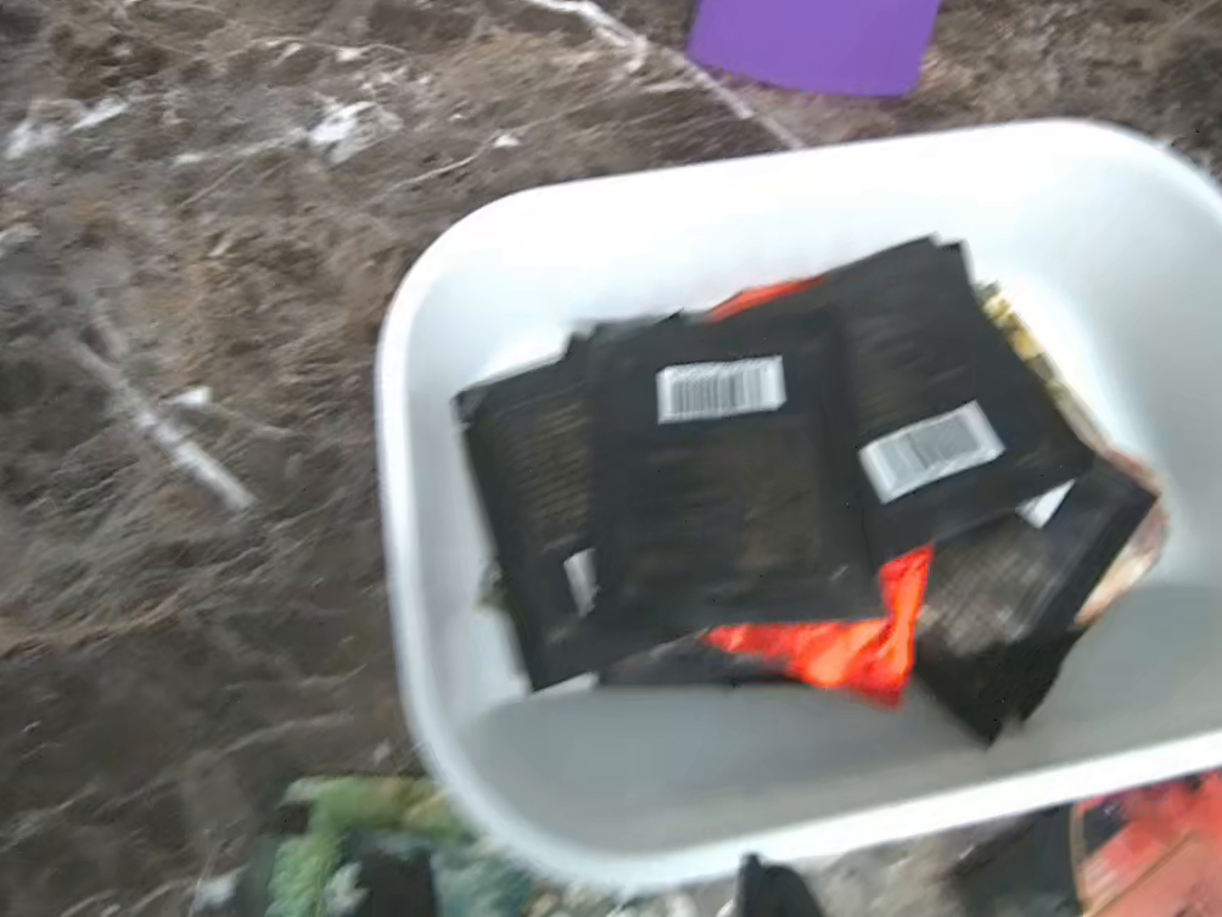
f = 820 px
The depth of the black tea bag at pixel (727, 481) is 22.9 centimetres.
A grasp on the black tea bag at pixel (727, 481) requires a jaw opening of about 7.2 centimetres.
